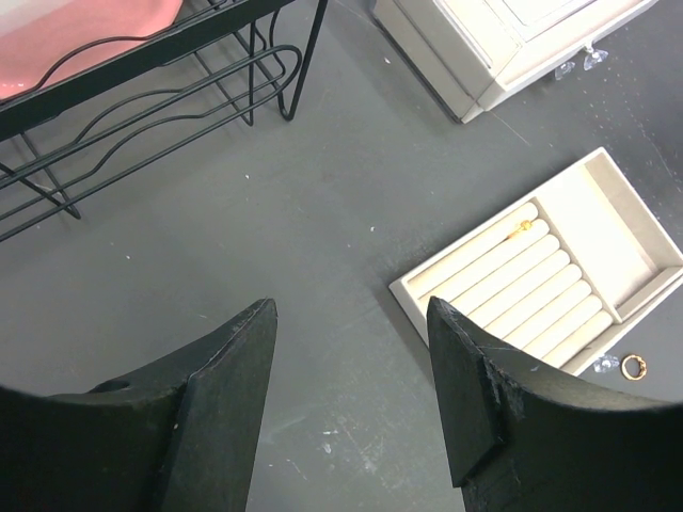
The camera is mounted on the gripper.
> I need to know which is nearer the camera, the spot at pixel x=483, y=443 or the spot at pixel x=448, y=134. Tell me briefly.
It looks like the spot at pixel x=483, y=443 is nearer.
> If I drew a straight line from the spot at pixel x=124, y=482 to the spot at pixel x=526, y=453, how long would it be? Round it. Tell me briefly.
Around 6 centimeters.
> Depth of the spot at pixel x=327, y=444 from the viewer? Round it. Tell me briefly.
Roughly 29 centimeters from the viewpoint.
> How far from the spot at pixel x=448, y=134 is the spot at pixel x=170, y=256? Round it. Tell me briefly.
Looks like 25 centimeters.
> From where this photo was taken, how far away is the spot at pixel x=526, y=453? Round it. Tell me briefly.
That's 7 centimeters.
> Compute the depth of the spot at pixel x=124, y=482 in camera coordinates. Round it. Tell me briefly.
Depth: 6 centimeters.
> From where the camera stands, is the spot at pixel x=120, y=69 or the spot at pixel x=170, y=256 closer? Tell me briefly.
The spot at pixel x=120, y=69, I think.
